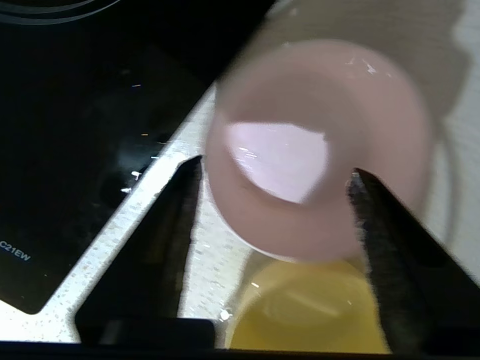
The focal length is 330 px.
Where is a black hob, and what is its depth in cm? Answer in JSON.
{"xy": [25, 149], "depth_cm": 20.3}
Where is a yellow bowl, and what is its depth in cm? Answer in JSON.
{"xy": [305, 310], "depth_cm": 26.0}
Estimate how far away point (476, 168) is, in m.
0.234
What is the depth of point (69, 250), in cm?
22.9
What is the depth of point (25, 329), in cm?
25.4
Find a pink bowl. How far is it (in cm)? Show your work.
Position in the image: (320, 149)
Edges: (312, 261), (324, 40)
Apparent size = √((324 - 312)² + (261 - 40)²) = 221 px
Real size ≈ 13.9 cm
Distance from the camera = focal length · real size / apparent size = 330 · 13.9 / 221 = 20.8 cm
